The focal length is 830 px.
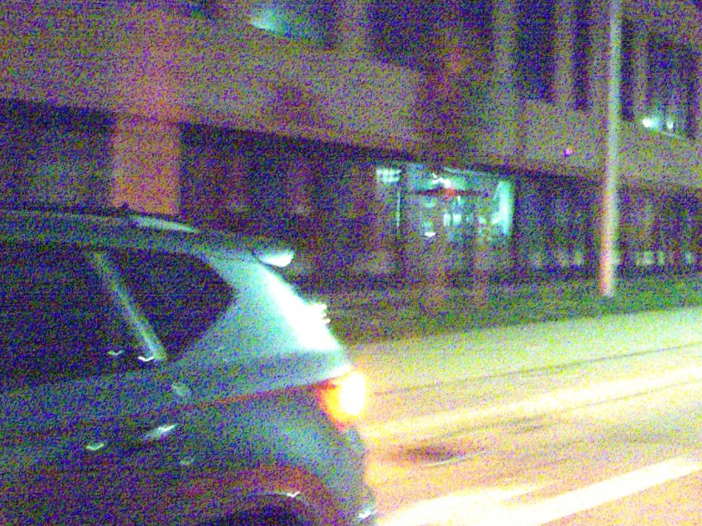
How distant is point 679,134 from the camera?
25.0 metres

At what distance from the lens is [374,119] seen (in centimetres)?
1588

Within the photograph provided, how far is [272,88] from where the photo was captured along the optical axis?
14297 mm

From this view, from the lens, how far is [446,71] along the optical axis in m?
13.6

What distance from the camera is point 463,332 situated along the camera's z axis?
38.1ft

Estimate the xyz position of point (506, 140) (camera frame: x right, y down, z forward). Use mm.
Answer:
(3558, -2677, 18622)

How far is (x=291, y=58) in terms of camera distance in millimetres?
14532

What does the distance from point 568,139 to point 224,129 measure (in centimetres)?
906

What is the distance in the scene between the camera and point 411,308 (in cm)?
1354

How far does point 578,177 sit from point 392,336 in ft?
47.9

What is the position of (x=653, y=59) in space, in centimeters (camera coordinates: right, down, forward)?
(900, -580, 2398)

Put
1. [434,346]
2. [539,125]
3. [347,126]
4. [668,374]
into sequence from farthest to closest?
[539,125]
[347,126]
[434,346]
[668,374]

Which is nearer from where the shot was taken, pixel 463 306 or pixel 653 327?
pixel 653 327

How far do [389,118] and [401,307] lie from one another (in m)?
4.34

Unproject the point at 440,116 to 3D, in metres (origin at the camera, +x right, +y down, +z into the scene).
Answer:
(1.54, -2.39, 13.93)

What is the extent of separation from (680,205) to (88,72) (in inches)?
950

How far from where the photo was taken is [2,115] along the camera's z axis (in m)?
13.4

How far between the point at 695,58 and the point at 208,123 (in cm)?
1778

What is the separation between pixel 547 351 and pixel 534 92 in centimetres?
1137

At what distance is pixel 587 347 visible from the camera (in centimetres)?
1005

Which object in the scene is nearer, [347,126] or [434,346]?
[434,346]

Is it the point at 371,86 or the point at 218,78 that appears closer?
the point at 218,78

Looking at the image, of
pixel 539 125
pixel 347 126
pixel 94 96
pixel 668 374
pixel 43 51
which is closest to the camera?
pixel 668 374
